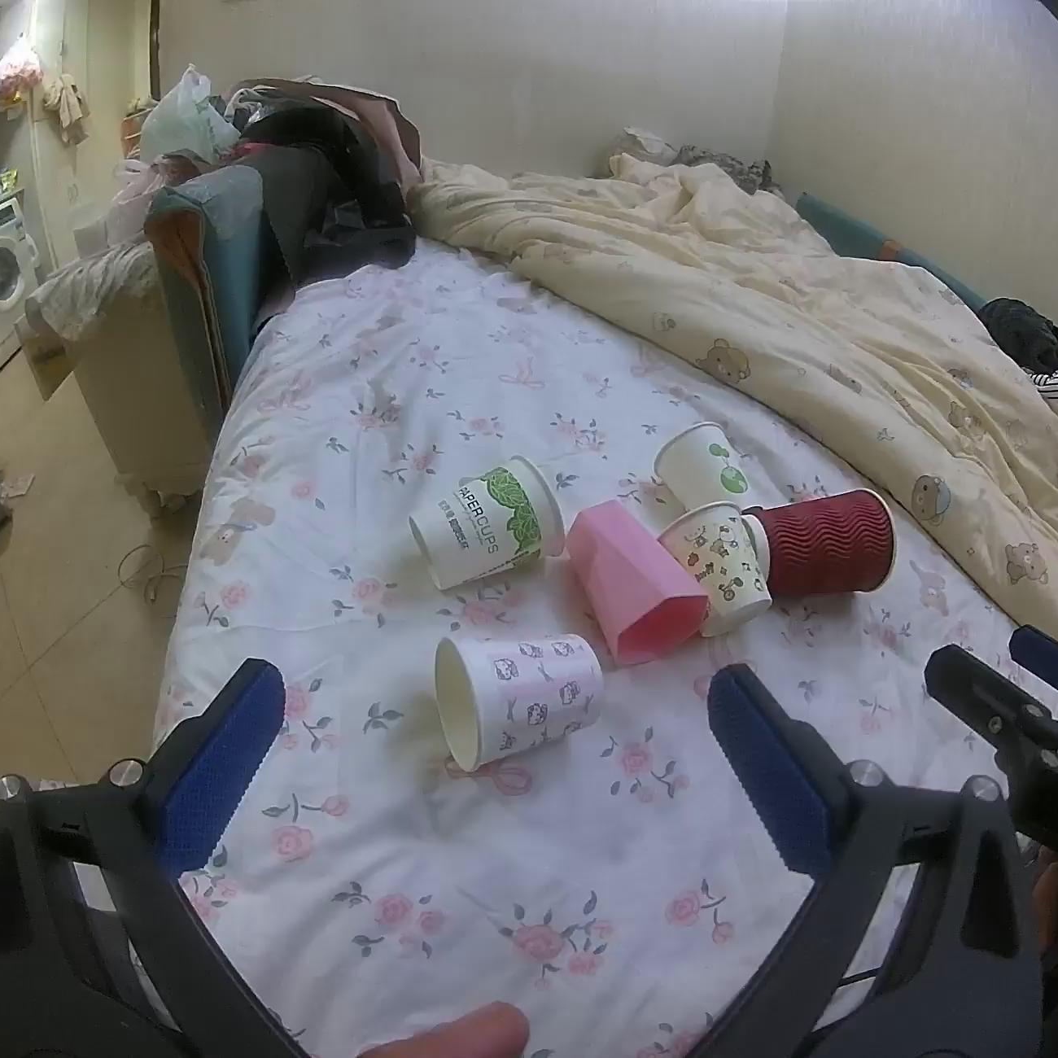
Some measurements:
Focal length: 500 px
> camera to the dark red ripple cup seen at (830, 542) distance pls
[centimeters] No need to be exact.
I'd say 31 cm.
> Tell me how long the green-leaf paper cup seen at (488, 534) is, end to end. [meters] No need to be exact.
My estimate is 0.09 m.
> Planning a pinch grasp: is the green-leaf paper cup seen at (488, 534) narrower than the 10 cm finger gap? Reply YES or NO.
YES
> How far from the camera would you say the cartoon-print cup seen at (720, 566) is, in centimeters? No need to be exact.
29 cm or so.
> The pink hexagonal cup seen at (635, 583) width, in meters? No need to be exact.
0.06 m
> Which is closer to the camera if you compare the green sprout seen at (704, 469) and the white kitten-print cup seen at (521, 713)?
I'd say the white kitten-print cup.
